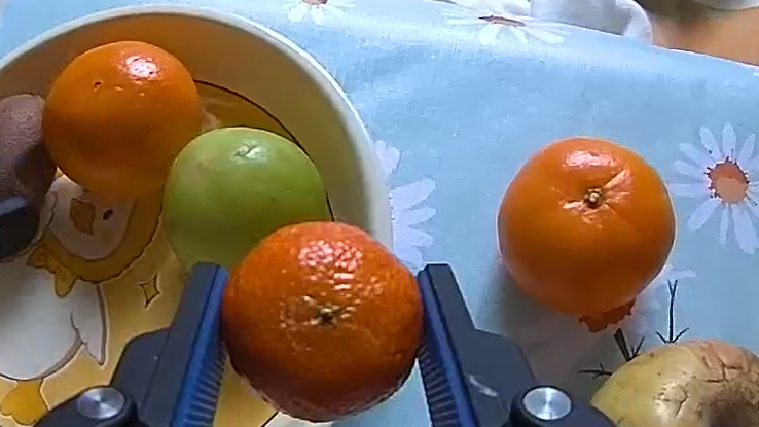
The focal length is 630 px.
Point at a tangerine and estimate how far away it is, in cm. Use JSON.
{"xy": [323, 317], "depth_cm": 9.6}
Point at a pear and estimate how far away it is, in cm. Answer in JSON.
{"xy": [696, 397], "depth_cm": 13.1}
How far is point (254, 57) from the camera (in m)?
0.238
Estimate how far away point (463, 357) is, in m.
0.086
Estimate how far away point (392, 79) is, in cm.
25.9
